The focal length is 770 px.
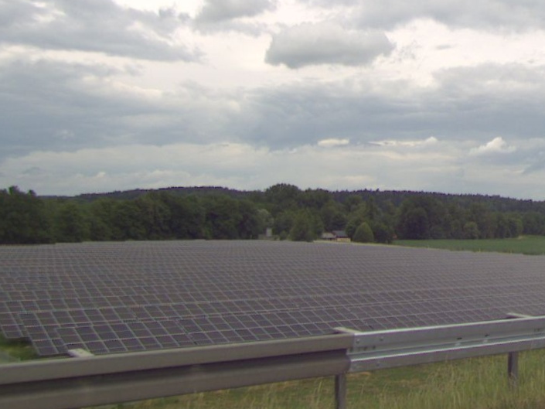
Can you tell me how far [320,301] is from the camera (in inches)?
2913

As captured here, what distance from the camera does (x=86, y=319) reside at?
63527 millimetres

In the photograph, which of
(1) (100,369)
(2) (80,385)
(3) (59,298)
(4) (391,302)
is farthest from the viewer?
(3) (59,298)

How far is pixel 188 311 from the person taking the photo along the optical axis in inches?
2677

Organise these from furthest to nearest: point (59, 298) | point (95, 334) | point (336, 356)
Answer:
point (59, 298) → point (336, 356) → point (95, 334)

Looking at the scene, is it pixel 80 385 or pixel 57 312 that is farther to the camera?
pixel 57 312

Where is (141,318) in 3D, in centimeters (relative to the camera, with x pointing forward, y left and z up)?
(6549, 1019, -889)

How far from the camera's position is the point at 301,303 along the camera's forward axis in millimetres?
73617

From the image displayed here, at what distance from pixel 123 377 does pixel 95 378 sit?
887 centimetres

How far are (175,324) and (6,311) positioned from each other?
19.2 meters

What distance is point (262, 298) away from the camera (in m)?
73.0

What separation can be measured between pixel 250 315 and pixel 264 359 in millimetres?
3783

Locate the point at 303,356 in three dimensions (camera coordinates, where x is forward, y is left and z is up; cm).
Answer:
(6086, -251, -1152)

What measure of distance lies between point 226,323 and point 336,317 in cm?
947

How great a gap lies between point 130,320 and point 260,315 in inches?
406

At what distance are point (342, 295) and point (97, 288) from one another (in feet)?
85.8

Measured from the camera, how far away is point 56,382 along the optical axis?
52.5m

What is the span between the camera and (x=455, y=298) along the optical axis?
71929mm

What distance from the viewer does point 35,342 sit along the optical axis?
59.2 meters

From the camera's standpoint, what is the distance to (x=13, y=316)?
69364 mm

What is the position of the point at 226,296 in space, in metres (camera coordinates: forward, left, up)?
(80.39, 4.39, -8.99)

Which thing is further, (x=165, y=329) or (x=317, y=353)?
(x=317, y=353)
